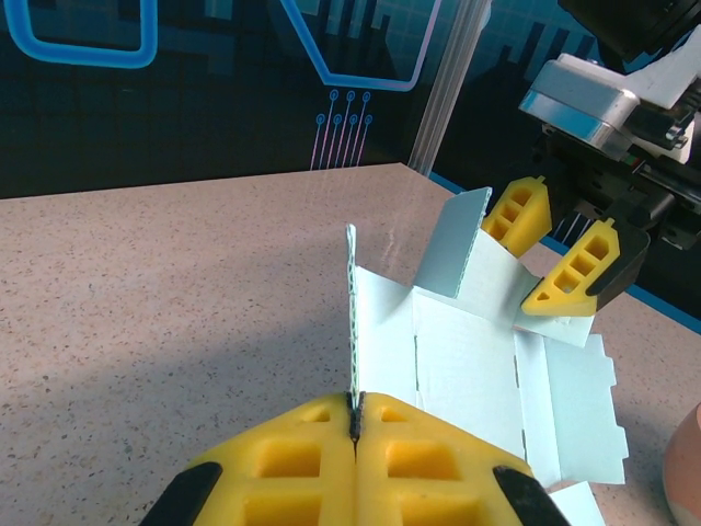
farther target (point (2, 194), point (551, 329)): point (2, 194)
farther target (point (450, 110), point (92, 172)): point (450, 110)
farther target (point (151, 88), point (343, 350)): point (151, 88)
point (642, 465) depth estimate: 35.0 centimeters
